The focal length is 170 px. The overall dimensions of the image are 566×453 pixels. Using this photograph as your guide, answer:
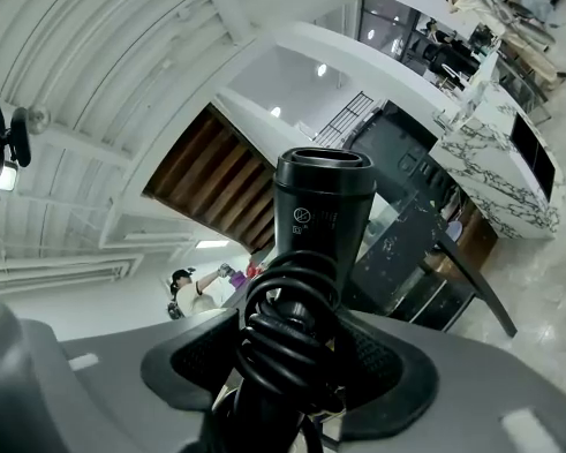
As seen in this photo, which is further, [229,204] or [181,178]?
[229,204]

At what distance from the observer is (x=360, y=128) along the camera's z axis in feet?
3.973

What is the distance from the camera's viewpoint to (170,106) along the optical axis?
129.3 centimetres

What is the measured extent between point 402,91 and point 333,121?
630.8 cm

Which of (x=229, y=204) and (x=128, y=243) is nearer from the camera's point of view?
(x=128, y=243)

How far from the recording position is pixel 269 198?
8.946 feet

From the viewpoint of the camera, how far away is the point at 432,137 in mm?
1129

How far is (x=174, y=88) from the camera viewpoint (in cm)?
125.4

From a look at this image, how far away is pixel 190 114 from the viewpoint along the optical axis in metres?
1.437

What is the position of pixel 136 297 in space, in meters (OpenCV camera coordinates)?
(-2.116, 1.045, 1.994)

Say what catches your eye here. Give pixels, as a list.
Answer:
- black hair dryer (319, 212)

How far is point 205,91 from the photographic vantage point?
135.8 centimetres

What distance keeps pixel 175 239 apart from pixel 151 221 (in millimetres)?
495

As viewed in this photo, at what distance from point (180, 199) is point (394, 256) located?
234.1 centimetres

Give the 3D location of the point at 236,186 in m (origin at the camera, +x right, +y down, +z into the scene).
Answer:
(-0.645, -0.561, 2.345)

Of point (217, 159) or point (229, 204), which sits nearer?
point (217, 159)

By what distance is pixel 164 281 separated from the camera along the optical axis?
2.550 metres

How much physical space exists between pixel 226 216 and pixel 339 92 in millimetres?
7218
